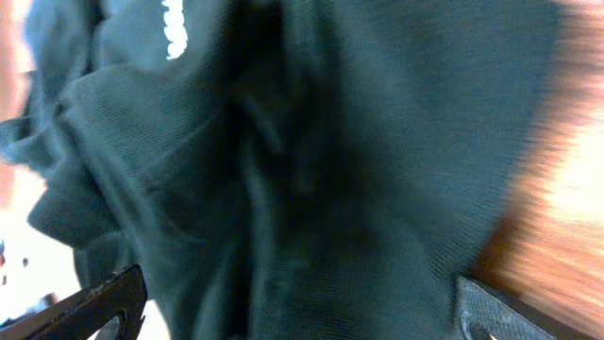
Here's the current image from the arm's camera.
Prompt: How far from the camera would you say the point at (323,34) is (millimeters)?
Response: 99

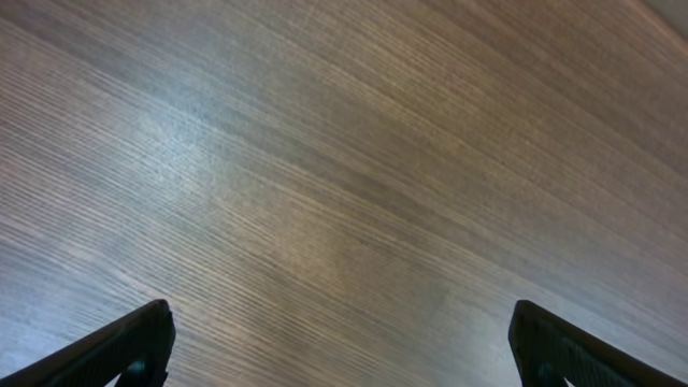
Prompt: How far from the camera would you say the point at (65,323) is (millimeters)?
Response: 203

